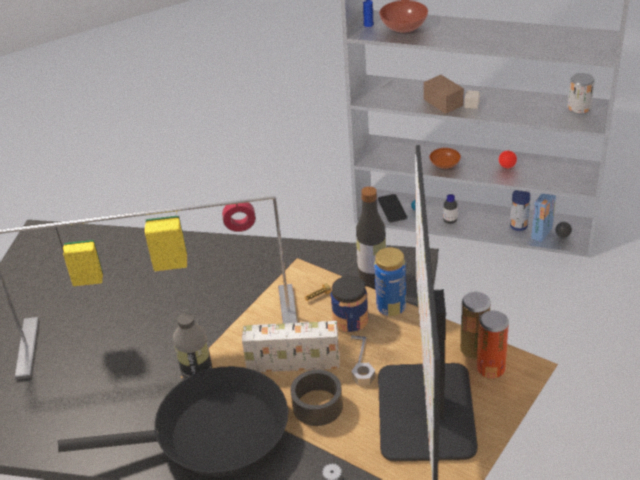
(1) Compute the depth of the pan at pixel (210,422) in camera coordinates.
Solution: Around 1.80 metres.
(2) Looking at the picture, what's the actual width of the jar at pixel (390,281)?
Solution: Around 0.06 metres.
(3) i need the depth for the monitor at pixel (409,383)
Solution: Around 1.83 metres.
